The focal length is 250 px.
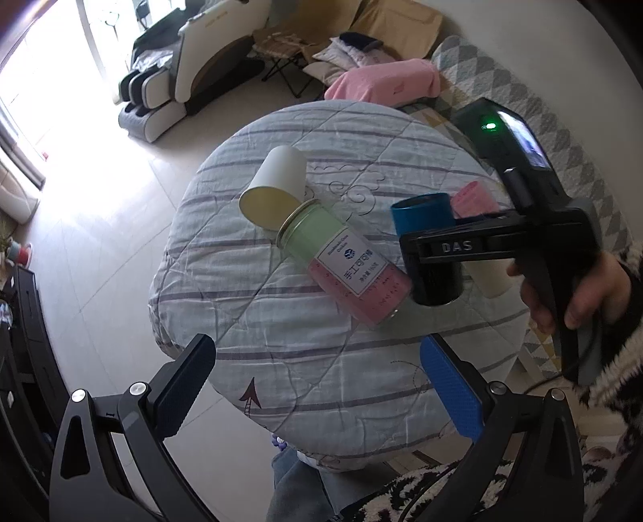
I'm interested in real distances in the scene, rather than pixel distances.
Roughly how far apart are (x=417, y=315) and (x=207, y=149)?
1.436 metres

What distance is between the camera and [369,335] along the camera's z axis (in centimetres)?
26.2

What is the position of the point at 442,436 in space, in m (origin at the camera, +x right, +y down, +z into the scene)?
(0.162, 0.220, 0.228)

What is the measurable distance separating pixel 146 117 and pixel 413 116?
1.531 metres

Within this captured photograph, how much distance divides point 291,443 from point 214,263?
0.228m

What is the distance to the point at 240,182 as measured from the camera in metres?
0.313

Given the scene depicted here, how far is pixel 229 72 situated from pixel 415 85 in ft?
4.232

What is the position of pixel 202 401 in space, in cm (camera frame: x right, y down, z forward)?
(-45.6, 55.3, 81.3)

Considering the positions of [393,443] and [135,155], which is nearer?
[393,443]

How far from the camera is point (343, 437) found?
0.720 ft

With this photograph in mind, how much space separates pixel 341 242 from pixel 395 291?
0.067 m

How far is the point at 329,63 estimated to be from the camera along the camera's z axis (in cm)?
104.0

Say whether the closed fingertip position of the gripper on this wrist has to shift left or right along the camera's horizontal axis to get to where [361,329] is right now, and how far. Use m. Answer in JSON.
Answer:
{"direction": "right", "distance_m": 0.051}

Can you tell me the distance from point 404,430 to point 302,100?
6.057ft

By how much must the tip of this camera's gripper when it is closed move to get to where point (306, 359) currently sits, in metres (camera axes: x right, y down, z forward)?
(-0.010, 0.065, 0.116)

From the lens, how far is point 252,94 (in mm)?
1461

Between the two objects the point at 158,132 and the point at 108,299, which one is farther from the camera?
the point at 158,132

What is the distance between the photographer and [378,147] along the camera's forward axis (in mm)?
363

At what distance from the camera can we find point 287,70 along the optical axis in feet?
4.872

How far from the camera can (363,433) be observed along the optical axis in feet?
0.727

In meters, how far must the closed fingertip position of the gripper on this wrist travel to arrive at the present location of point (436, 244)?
0.101

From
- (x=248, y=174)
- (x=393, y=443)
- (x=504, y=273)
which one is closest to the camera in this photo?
(x=393, y=443)

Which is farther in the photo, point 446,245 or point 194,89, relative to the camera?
point 194,89

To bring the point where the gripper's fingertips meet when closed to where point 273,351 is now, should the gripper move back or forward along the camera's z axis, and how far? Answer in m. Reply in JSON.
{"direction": "forward", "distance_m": 0.116}

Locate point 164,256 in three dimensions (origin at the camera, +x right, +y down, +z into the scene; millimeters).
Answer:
(-195, -10, 277)

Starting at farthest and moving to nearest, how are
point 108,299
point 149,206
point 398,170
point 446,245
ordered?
point 149,206, point 108,299, point 398,170, point 446,245

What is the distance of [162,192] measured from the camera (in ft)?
3.711
